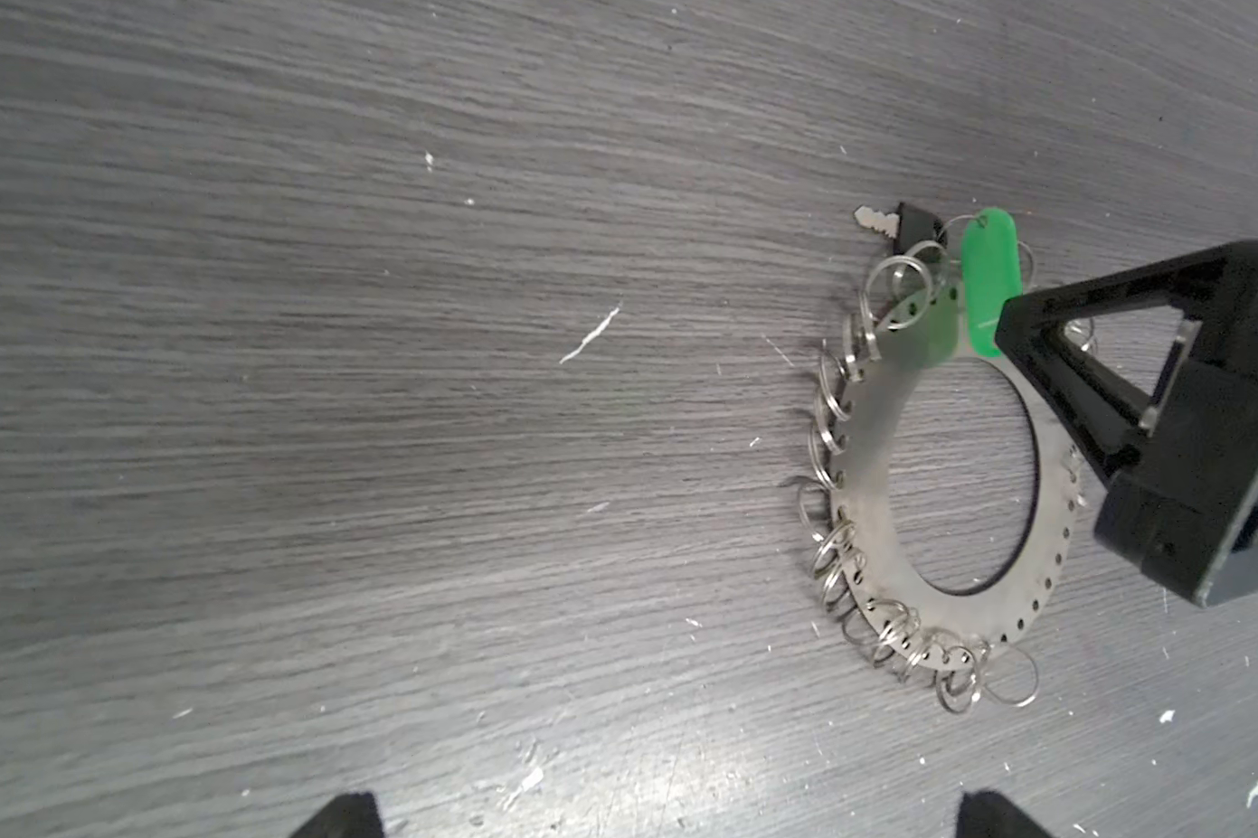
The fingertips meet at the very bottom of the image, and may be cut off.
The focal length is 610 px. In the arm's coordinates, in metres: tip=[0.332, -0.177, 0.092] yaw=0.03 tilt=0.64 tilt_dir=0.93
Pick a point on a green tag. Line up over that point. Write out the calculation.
Green tag: at (992, 285)
Where the gripper would land: (530, 690)
Offset right in the picture: about 0.157 m
Offset up in the picture: about 0.119 m
Picture right, in the arm's axes = (cos(yaw), sin(yaw)) = (cos(0.03), sin(0.03)) = (1.000, 0.030)
Picture up, in the arm's axes = (-sin(yaw), cos(yaw)) = (-0.030, 1.000)
Move = offset right * picture right + offset up * picture up = 0.157 * (1.000, 0.030) + 0.119 * (-0.030, 1.000) = (0.153, 0.124) m
Goal = tip + move = (0.332, -0.177) + (0.153, 0.124) = (0.485, -0.053) m
Length of the move = sqrt(0.153^2 + 0.124^2) = 0.197 m
Lined up before the move (within 0.02 m)? 0.197 >= 0.02, so no
